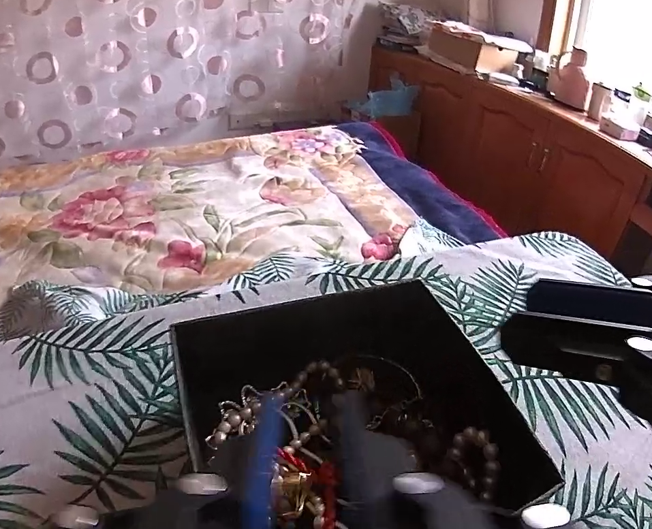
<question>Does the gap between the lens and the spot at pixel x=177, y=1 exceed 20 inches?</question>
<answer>yes</answer>
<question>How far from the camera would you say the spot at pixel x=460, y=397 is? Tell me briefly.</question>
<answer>The distance from the camera to the spot at pixel x=460, y=397 is 0.183 metres.</answer>
